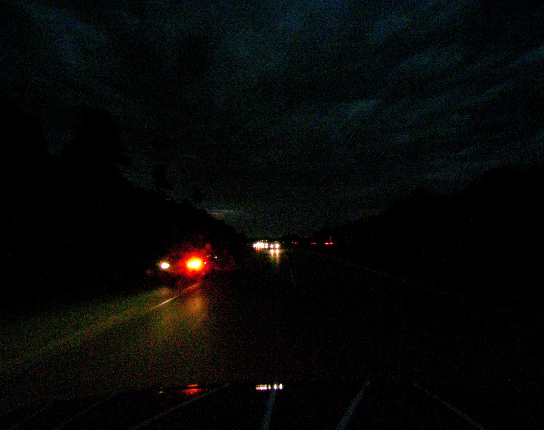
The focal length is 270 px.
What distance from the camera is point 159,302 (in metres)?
7.95

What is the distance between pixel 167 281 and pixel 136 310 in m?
5.35

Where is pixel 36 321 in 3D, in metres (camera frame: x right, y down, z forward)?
(-5.51, 2.50, 6.25)

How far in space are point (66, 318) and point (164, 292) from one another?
3.29 m

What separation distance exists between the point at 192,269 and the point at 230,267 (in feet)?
22.3

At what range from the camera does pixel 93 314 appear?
670 centimetres

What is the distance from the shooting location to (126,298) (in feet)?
28.4

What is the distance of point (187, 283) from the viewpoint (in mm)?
11672

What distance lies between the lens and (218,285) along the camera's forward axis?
10901 mm

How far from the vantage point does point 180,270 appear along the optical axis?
460 inches

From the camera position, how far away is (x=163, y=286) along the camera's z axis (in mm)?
10996

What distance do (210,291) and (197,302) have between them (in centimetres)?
179

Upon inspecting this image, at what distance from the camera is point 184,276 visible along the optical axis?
11.7m

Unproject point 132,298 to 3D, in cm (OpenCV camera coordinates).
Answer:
(-456, 272, 879)

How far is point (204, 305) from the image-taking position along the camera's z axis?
289 inches

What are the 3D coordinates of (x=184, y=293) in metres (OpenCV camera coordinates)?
(-3.00, 2.71, 9.20)

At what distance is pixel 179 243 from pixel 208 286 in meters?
54.0

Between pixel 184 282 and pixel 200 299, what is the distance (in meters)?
4.32
